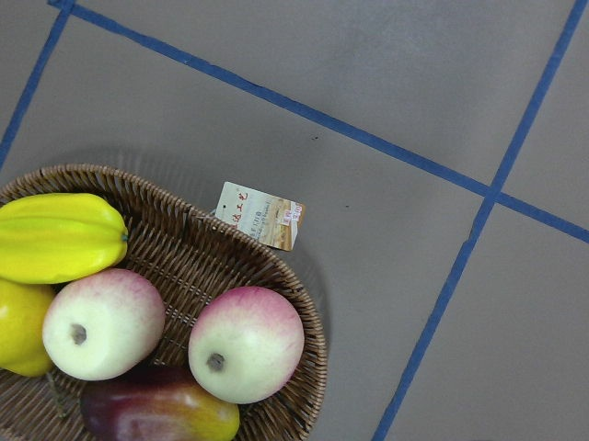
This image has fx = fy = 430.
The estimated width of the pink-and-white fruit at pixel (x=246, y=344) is 7.7 cm.
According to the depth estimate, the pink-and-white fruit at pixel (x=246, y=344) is 28.2 cm from the camera.
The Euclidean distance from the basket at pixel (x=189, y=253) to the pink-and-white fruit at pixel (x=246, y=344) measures 10.9 cm.
